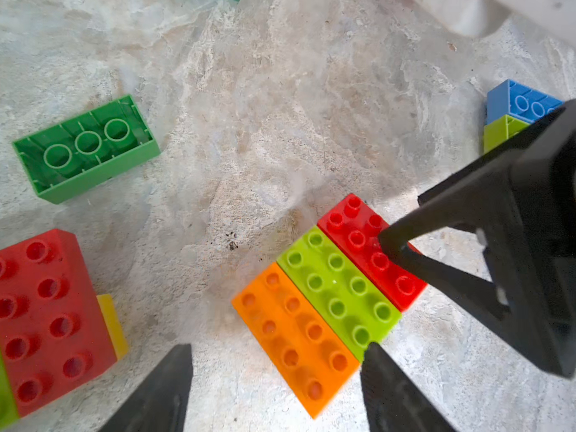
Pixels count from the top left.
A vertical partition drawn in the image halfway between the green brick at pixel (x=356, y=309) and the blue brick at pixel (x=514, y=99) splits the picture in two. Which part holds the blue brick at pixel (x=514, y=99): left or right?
right
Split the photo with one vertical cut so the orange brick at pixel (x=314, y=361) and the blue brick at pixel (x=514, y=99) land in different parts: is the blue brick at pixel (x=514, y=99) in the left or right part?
right
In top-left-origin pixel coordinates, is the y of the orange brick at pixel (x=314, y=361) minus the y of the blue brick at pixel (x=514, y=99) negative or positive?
positive
